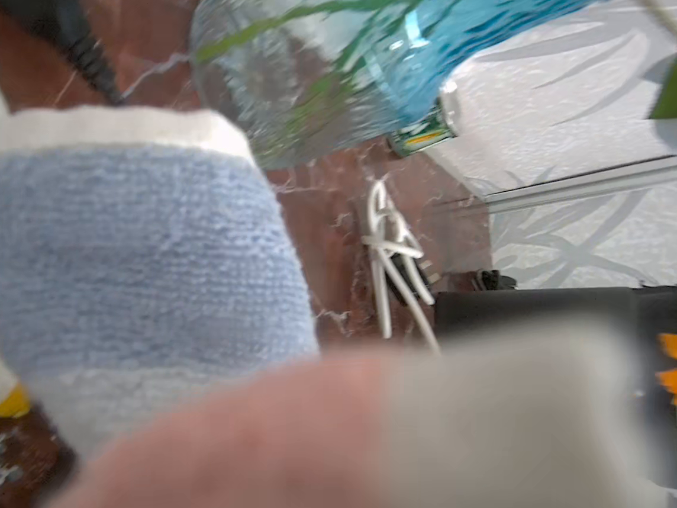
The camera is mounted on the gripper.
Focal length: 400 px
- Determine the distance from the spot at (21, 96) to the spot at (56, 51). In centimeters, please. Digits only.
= 3.1
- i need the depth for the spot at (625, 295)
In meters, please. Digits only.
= 0.489
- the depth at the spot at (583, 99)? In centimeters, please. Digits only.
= 60.9
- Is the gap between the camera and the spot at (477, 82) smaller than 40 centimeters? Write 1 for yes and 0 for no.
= 0
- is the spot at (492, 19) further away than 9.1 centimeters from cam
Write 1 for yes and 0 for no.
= 1
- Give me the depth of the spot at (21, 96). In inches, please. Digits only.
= 6.1
